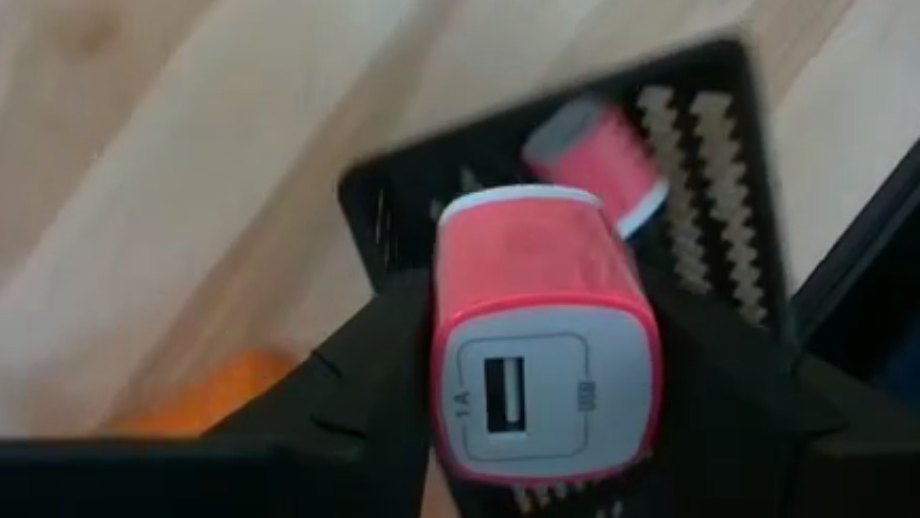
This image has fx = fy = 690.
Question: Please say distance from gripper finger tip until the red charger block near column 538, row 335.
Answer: 0.028 m.

